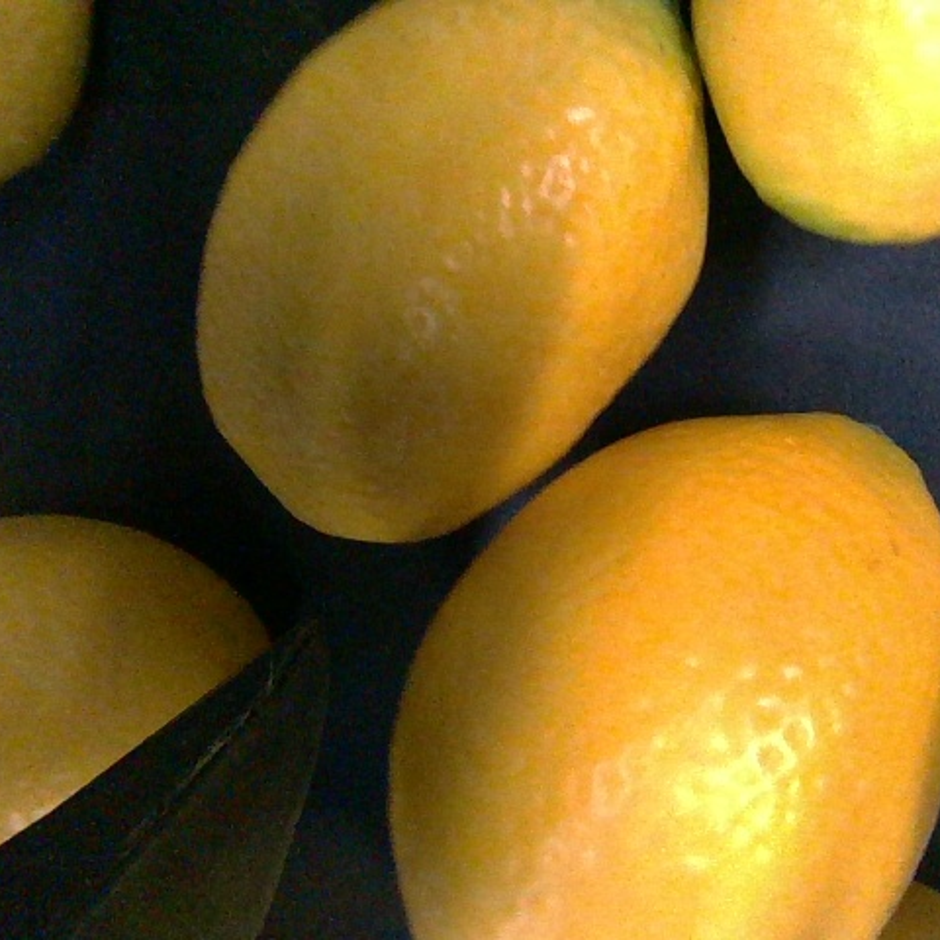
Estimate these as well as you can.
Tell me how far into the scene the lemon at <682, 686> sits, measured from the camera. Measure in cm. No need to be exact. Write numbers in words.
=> seven centimetres
